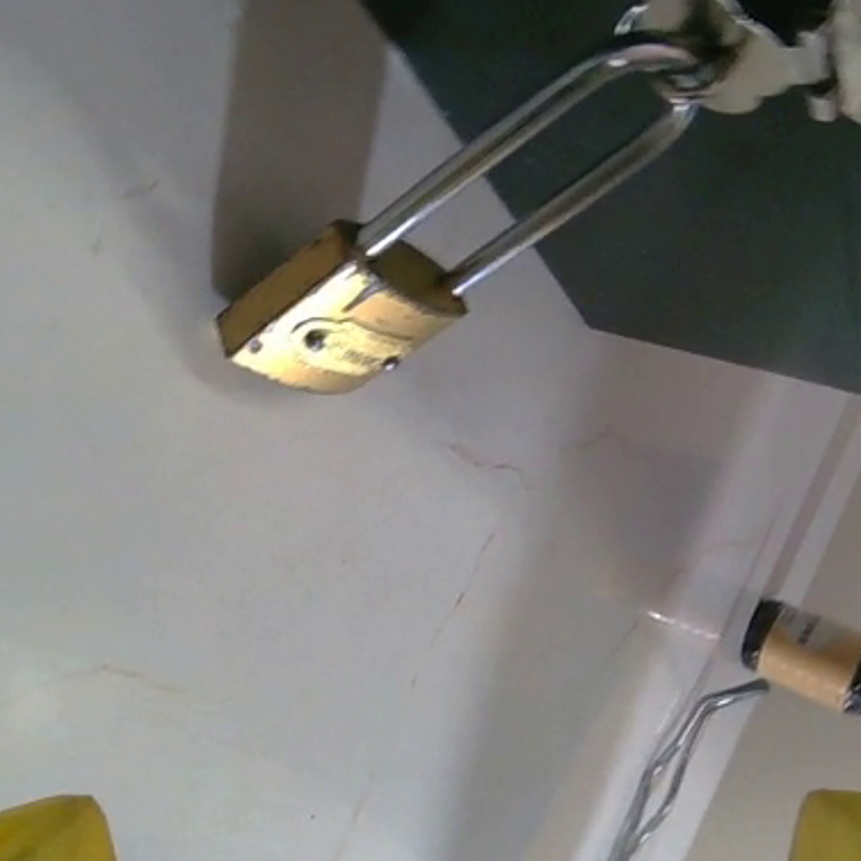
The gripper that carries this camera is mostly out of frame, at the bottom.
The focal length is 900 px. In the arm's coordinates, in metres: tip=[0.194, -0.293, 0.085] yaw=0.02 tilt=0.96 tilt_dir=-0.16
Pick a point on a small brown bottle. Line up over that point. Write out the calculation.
Small brown bottle: at (837, 668)
Spot straight below the gripper: (53, 599)
Error right in the picture ≈ 0.357 m
Error up in the picture ≈ -0.265 m
Picture right, in the arm's axes = (cos(yaw), sin(yaw)) = (cos(0.02), sin(0.02)) = (1.000, 0.020)
Picture up, in the arm's axes = (-sin(yaw), cos(yaw)) = (-0.020, 1.000)
Move = error right × picture right + error up × picture up = 0.357 × (1.000, 0.020) + (-0.265) × (-0.020, 1.000) = (0.362, -0.258) m
Goal = tip + move = (0.194, -0.293) + (0.362, -0.258) = (0.556, -0.551) m
Distance to move = √(0.362² + (-0.258)²) = 0.445 m
Lined up before the move (within 0.02 m)? 0.445 ≥ 0.02, so no
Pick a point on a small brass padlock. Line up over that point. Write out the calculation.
Small brass padlock: at (339, 320)
Spot straight below the gripper: (53, 599)
Error right in the picture ≈ 0.043 m
Error up in the picture ≈ 0.032 m
Picture right, in the arm's axes = (cos(yaw), sin(yaw)) = (cos(0.02), sin(0.02)) = (1.000, 0.020)
Picture up, in the arm's axes = (-sin(yaw), cos(yaw)) = (-0.020, 1.000)
Move = error right × picture right + error up × picture up = 0.043 × (1.000, 0.020) + 0.032 × (-0.020, 1.000) = (0.042, 0.033) m
Goal = tip + move = (0.194, -0.293) + (0.042, 0.033) = (0.236, -0.260) m
Distance to move = √(0.042² + 0.033²) = 0.053 m
Lined up before the move (within 0.02 m)? 0.053 ≥ 0.02, so no
